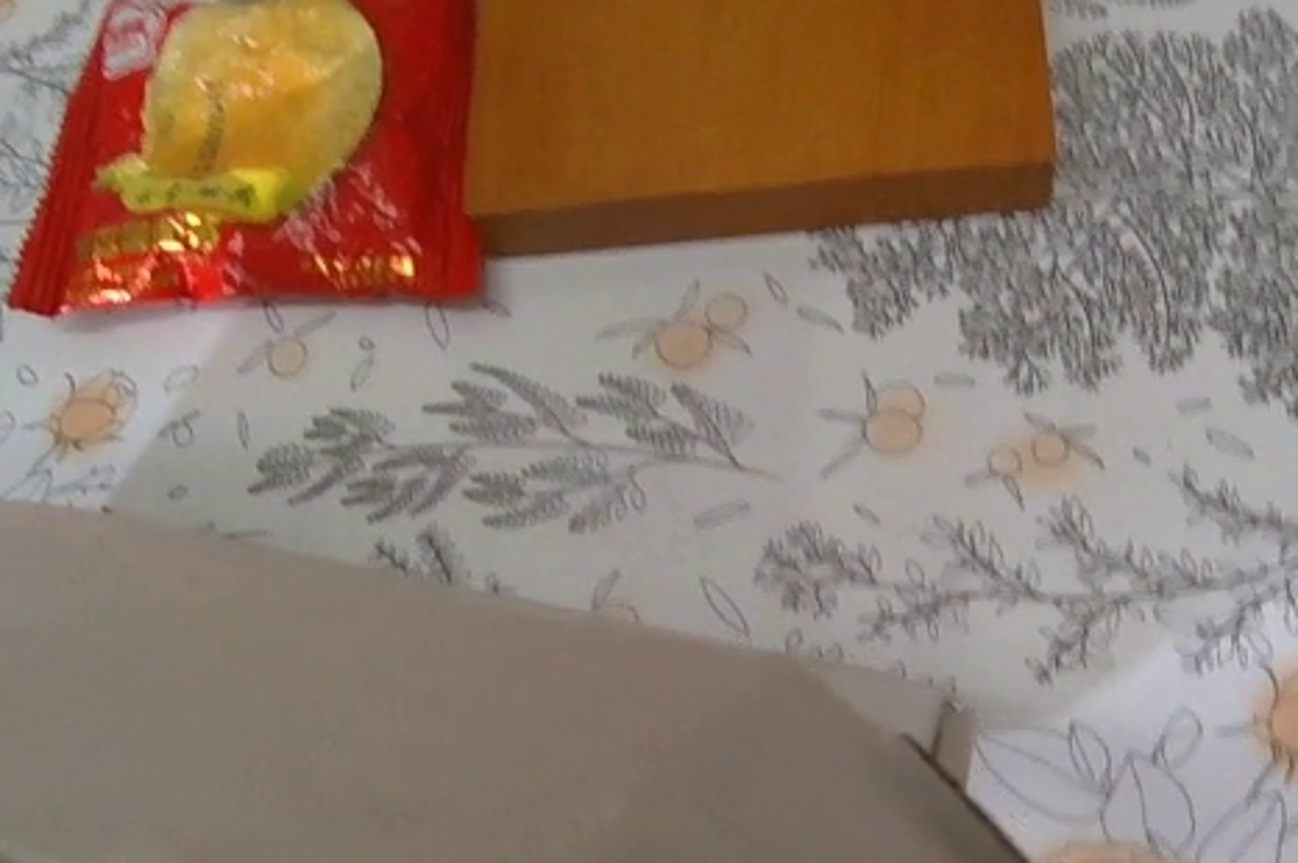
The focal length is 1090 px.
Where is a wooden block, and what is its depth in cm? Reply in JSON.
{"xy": [720, 57], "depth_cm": 22.5}
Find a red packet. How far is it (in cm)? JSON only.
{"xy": [254, 148], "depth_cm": 23.6}
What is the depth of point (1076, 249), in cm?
22.1
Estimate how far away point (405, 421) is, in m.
0.23
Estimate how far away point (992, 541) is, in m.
0.21
